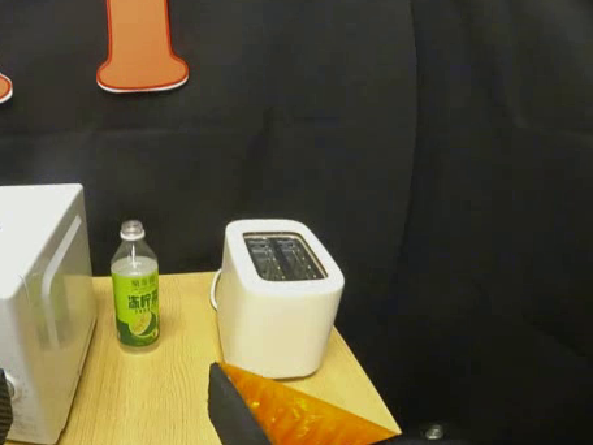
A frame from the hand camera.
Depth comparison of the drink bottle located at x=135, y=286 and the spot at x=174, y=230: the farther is the spot at x=174, y=230.
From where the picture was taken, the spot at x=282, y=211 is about 30 inches away.
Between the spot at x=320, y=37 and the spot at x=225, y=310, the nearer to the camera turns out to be the spot at x=225, y=310.
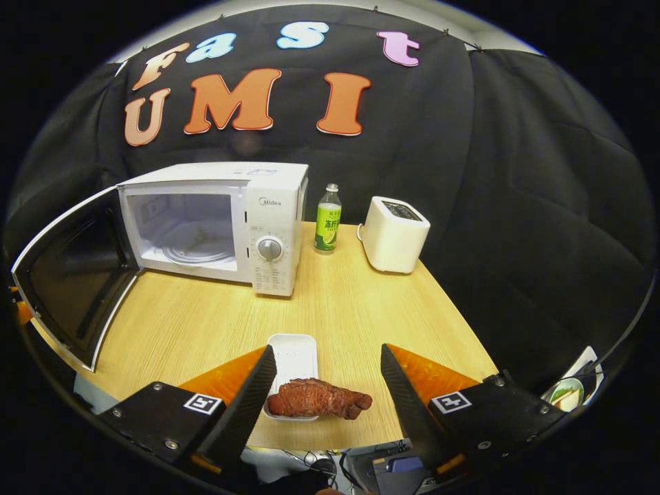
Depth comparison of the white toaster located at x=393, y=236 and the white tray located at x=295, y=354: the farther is the white toaster.
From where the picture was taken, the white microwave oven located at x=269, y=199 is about 11 inches away.
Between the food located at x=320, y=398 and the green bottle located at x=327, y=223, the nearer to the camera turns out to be the food.
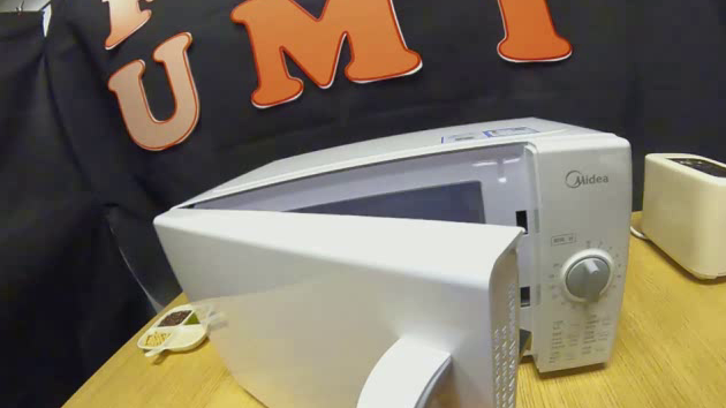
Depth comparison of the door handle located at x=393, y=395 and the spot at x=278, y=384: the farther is the spot at x=278, y=384.
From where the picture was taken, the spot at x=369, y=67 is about 27 inches away.
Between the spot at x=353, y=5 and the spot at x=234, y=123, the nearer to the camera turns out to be the spot at x=353, y=5.
